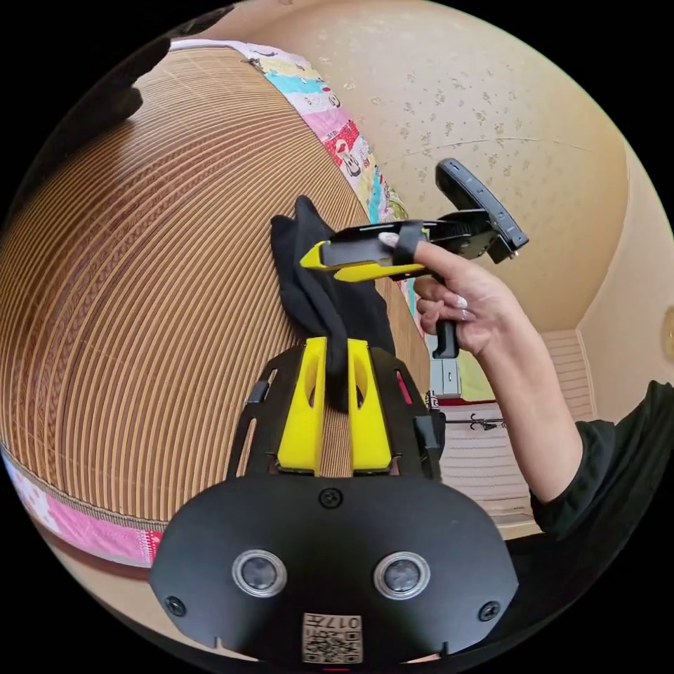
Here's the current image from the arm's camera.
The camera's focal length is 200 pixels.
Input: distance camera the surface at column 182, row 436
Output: 14.6 cm
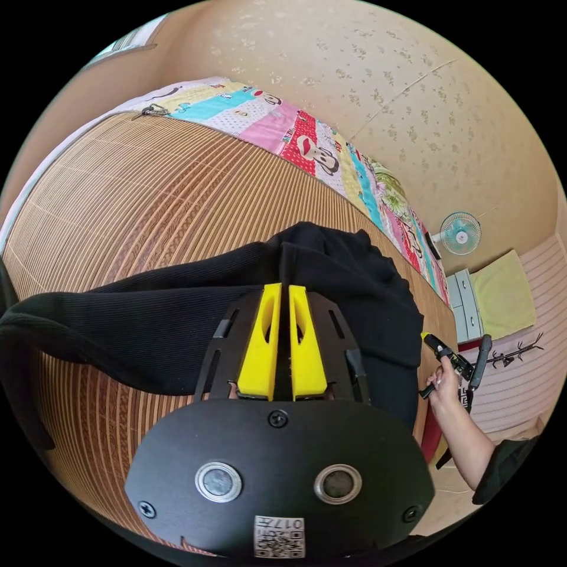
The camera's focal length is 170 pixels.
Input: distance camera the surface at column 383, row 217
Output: 62.3 cm
